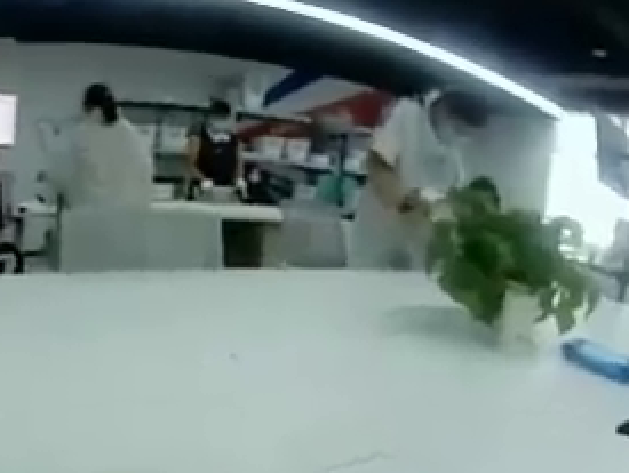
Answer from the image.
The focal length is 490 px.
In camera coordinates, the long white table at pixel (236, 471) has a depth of 40 cm.
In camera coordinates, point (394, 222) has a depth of 186 cm.
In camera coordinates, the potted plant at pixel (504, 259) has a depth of 86 cm.
